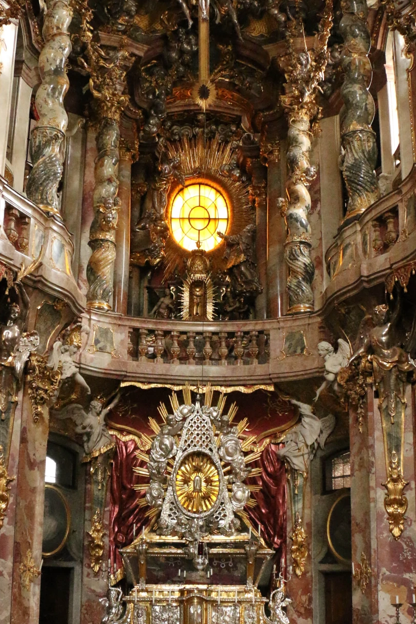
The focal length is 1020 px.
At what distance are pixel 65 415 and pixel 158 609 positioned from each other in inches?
163

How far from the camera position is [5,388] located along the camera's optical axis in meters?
15.6

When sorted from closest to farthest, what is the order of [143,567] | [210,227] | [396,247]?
[396,247], [143,567], [210,227]

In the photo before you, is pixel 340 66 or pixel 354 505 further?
pixel 340 66

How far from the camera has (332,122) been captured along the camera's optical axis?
21151 millimetres

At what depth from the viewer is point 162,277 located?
22032 millimetres

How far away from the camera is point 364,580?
15.2 meters

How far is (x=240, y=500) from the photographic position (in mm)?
18230

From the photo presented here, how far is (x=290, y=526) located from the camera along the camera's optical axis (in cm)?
1883

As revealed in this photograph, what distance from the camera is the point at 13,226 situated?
15.8 meters

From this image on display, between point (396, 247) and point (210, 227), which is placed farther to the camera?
point (210, 227)

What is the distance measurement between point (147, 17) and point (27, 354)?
31.2 feet

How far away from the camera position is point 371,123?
1813 centimetres

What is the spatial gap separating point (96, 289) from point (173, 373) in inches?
84.1

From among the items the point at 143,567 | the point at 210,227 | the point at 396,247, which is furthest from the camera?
the point at 210,227

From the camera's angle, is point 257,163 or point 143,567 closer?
point 143,567

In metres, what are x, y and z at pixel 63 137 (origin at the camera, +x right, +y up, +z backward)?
(-2.50, 3.00, -17.81)

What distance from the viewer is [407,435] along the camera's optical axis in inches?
592

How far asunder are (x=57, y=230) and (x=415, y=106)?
6046 mm

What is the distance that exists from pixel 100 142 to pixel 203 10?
3306mm

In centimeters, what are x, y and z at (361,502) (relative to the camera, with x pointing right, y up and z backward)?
(235, -292, -1555)

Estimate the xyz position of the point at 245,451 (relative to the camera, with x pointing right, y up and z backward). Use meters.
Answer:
(0.71, -2.65, -19.36)

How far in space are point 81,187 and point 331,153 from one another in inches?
203
